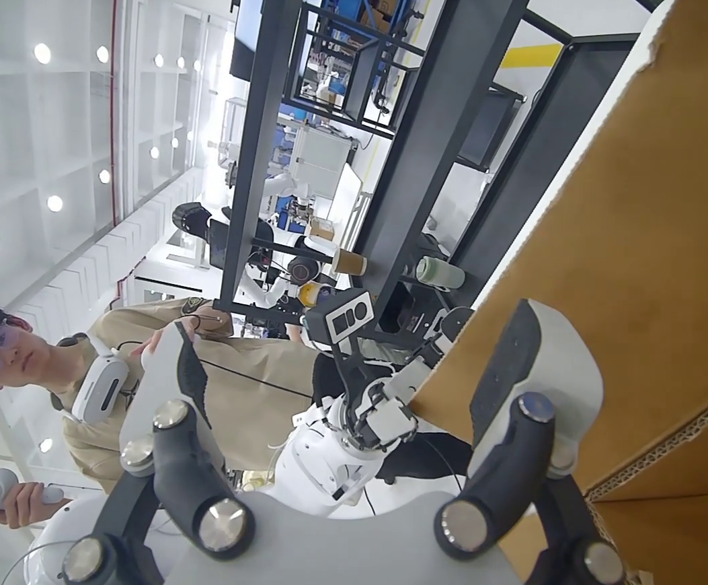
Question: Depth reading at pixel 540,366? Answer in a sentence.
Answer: The distance between the lens and pixel 540,366 is 3.0 in.

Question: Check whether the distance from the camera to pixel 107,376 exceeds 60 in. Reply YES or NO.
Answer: NO

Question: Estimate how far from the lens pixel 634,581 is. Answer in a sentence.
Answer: The distance between the lens and pixel 634,581 is 6.6 in.

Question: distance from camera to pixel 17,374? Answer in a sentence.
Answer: The camera is separated from pixel 17,374 by 26.1 in.

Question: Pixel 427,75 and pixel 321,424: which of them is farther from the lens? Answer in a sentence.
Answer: Between pixel 427,75 and pixel 321,424, the object deeper in the scene is pixel 427,75.

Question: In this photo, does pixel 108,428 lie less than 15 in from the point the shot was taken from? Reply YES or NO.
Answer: NO

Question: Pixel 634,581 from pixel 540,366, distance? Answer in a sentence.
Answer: The 3D distance between pixel 634,581 and pixel 540,366 comes to 8.3 in.

